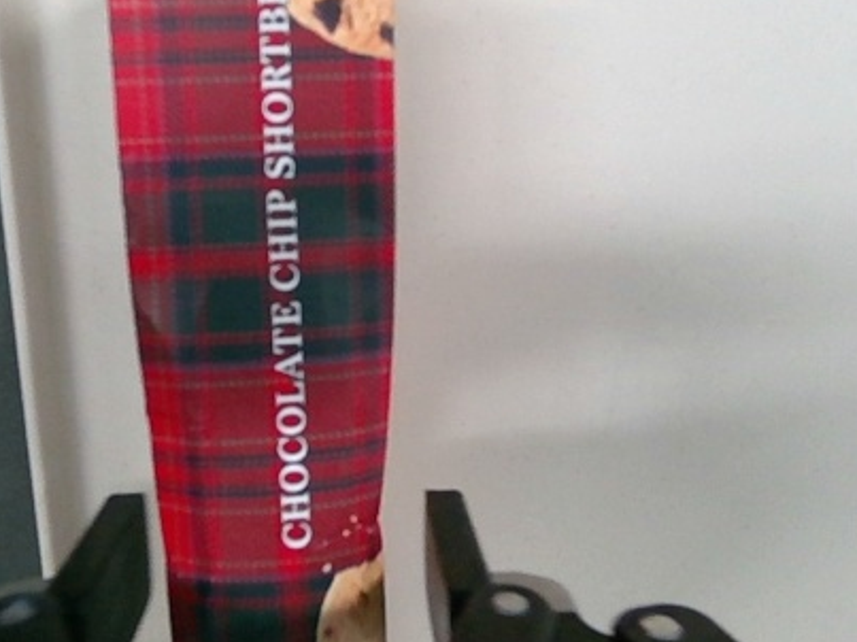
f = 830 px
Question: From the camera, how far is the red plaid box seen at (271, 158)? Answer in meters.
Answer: 0.118

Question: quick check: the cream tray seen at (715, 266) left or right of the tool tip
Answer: right

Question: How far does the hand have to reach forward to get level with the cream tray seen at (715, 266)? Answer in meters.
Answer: 0.060

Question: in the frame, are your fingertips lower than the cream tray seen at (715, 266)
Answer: yes

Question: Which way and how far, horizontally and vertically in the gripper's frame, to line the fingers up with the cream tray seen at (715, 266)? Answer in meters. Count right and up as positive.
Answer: [0.112, 0.039]

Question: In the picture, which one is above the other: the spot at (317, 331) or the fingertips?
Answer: the spot at (317, 331)

